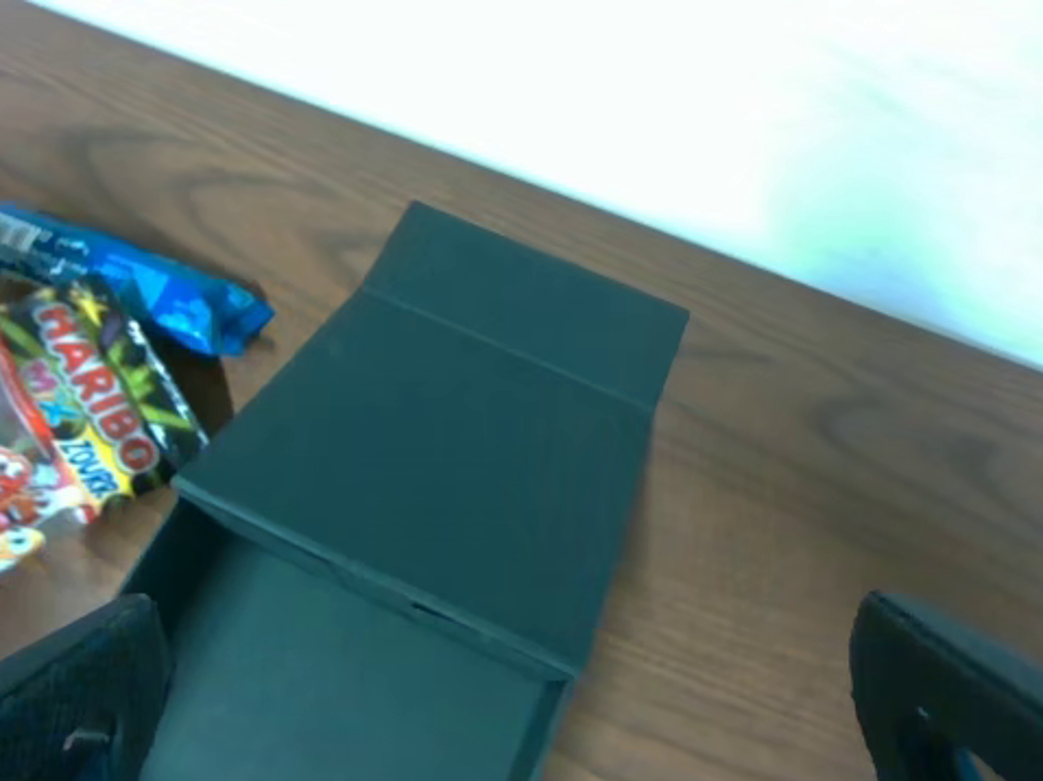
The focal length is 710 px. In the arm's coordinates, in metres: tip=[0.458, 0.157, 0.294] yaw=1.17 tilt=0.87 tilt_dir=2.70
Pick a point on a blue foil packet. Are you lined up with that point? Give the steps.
Blue foil packet: pixel (16, 241)
Spot straight below the gripper: (464, 700)
Error right in the picture ≈ -0.269 m
Error up in the picture ≈ 0.239 m
Picture right, in the arm's axes = (cos(yaw), sin(yaw)) = (cos(1.17), sin(1.17)) = (0.390, 0.921)
Picture up, in the arm's axes = (-sin(yaw), cos(yaw)) = (-0.921, 0.390)
Move = error right × picture right + error up × picture up = -0.269 × (0.390, 0.921) + 0.239 × (-0.921, 0.390) = (-0.325, -0.155) m
New position = tip + move = (0.458, 0.157) + (-0.325, -0.155) = (0.133, 0.002) m
Length of the move = √((-0.325)² + (-0.155)²) = 0.360 m
Lined up (within 0.02 m)? 0.360 ≥ 0.02, so no
